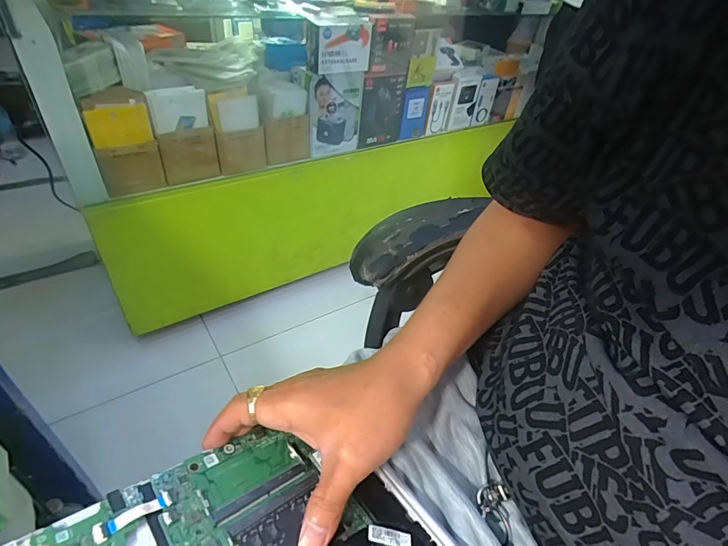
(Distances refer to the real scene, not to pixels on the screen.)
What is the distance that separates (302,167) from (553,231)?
2.712 ft

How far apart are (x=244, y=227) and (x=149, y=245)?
236 millimetres

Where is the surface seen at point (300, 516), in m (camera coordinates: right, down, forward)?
(-0.042, 0.160, 0.267)

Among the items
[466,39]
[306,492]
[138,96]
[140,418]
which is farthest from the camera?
[466,39]

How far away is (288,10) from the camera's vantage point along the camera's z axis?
109.6 cm

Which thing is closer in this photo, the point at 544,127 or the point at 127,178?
the point at 544,127

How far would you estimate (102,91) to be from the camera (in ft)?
2.430

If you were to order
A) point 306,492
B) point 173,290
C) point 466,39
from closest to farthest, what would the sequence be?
point 306,492
point 173,290
point 466,39

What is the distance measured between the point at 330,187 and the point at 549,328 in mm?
946

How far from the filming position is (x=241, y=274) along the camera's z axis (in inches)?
46.97

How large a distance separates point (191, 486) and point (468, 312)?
0.232m

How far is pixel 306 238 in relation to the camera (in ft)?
4.112

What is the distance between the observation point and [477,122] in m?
1.436

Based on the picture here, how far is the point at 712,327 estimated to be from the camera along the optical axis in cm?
19.4

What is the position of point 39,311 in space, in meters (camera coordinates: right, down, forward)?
(-0.993, 0.118, 1.245)

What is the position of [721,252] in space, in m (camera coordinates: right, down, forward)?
(0.170, -0.010, 0.193)

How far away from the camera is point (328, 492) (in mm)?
256

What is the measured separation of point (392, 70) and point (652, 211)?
102.4 centimetres

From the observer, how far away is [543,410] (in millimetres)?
277

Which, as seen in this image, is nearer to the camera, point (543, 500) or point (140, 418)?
point (543, 500)

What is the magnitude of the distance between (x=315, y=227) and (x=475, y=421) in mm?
966

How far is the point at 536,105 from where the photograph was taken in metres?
0.293

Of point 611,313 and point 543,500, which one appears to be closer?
point 611,313
